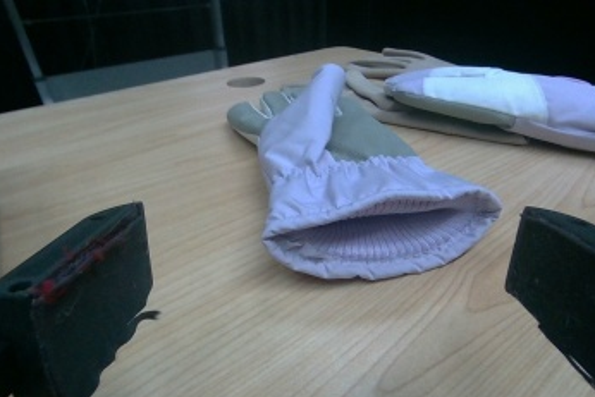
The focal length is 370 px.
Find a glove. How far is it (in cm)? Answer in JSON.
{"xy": [583, 116], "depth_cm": 27.0}
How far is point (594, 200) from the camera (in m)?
0.23
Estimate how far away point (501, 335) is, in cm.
15.2
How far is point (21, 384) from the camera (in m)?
0.06
